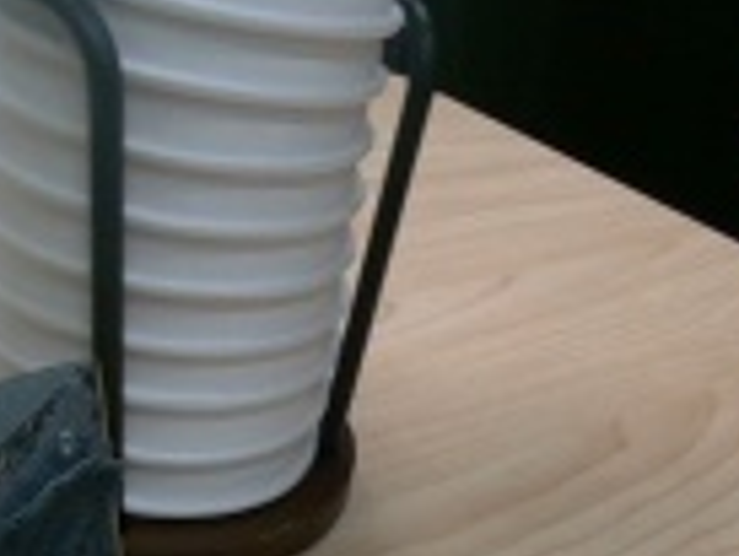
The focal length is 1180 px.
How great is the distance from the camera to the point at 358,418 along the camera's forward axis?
0.351 m

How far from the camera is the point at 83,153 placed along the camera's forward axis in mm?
236

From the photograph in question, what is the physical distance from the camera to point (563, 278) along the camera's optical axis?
1.567ft

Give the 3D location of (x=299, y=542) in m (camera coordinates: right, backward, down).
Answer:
(-0.017, -0.285, 0.065)

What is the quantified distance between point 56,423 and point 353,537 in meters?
0.213

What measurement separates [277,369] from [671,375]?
0.194 meters

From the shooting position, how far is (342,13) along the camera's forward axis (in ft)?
0.785

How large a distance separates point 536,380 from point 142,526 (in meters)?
0.166

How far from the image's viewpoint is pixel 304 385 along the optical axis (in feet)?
0.919

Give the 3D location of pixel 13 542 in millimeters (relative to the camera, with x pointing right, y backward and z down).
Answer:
(-24, -83, 19)

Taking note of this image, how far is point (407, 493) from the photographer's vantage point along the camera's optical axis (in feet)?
1.047

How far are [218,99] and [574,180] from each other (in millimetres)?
391

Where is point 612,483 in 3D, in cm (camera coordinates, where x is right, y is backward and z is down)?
(7.3, -34.1, 6.1)

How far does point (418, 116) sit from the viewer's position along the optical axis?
27.4cm

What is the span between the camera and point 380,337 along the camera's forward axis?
1.318 feet

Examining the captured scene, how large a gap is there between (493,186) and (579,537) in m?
0.282

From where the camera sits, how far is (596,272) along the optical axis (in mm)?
492

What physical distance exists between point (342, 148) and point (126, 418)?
0.075 meters
